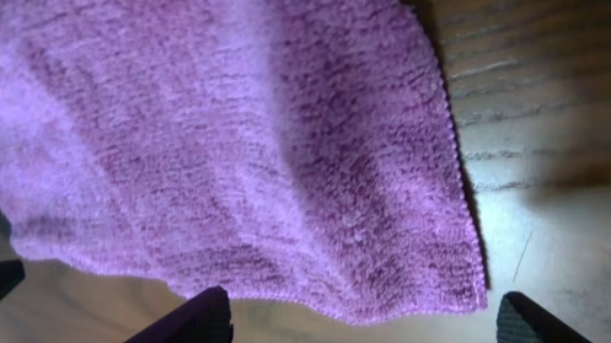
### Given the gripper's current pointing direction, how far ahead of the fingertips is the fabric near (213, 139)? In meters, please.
Along the gripper's pointing direction, the fabric near (213, 139) lies ahead of the fingertips by 0.066 meters.

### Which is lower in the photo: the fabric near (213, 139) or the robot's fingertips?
The robot's fingertips are lower in the photo.

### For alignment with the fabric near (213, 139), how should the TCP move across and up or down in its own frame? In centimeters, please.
To center the fabric near (213, 139) on the tool axis, the gripper moves 5.5 centimeters left and 2.2 centimeters up.

